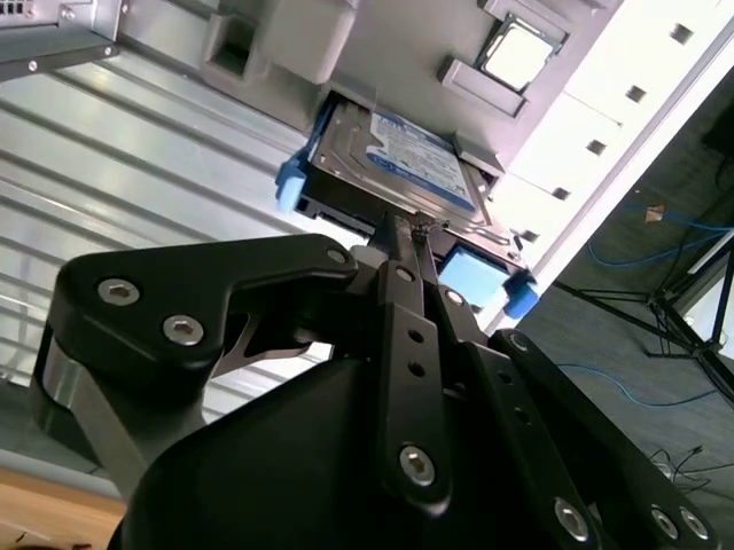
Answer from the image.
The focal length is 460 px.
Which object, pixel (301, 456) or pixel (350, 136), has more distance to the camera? Pixel (350, 136)
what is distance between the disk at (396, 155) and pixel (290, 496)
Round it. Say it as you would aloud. Nineteen centimetres
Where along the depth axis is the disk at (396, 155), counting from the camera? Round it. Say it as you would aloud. Twenty-three centimetres
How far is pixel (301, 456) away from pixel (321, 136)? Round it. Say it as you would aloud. Sixteen centimetres
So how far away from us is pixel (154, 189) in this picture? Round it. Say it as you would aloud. Thirty-five centimetres
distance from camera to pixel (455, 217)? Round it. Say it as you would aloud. Twenty centimetres
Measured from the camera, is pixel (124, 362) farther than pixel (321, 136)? No
